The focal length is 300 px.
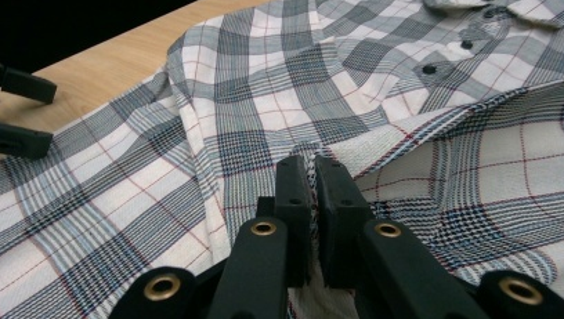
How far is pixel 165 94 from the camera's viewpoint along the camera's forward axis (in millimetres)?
296

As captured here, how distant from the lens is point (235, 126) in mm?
231

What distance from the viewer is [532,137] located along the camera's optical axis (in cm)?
17.8

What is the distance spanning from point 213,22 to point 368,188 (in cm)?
28.5

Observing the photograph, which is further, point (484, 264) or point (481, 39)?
point (481, 39)

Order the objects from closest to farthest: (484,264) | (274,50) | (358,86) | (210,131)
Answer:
(484,264)
(210,131)
(358,86)
(274,50)

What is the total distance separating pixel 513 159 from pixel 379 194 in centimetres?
8.5

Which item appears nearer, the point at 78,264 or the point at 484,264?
the point at 484,264

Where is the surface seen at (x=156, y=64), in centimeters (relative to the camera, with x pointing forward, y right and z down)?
(35.0, -14.6, -11.2)

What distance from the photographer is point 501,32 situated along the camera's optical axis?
0.312 metres

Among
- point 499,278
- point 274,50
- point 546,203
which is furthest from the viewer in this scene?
point 274,50

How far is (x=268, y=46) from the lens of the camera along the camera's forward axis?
0.346 metres

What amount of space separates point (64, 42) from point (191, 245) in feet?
1.939

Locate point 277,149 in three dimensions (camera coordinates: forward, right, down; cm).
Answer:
(21.2, -0.3, -0.7)

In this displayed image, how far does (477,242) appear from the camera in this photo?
0.160 m

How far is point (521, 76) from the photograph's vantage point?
0.859ft

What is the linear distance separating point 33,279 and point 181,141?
0.126 meters

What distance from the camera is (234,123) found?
23.5cm

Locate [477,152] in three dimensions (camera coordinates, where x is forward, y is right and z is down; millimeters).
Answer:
(178, 116, -4)

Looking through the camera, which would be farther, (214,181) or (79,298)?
(214,181)

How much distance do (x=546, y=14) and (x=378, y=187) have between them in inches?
11.79

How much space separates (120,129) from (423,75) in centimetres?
26.6

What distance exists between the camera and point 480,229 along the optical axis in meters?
0.165
